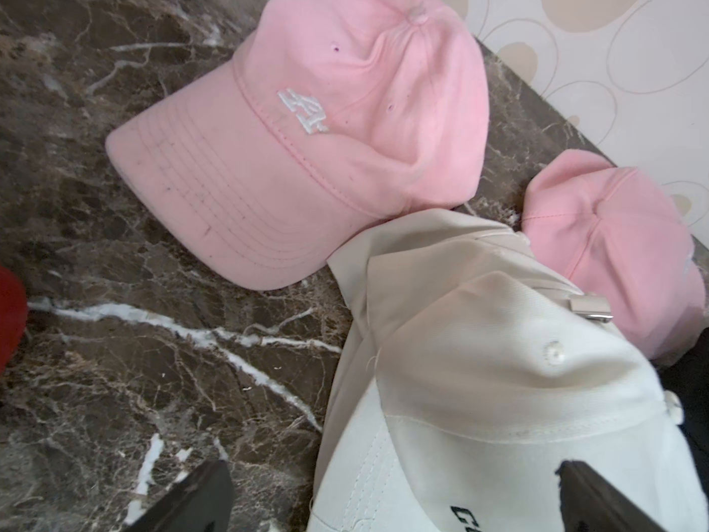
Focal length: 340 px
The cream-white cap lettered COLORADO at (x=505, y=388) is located 6.5 cm from the end effector's fingertips.
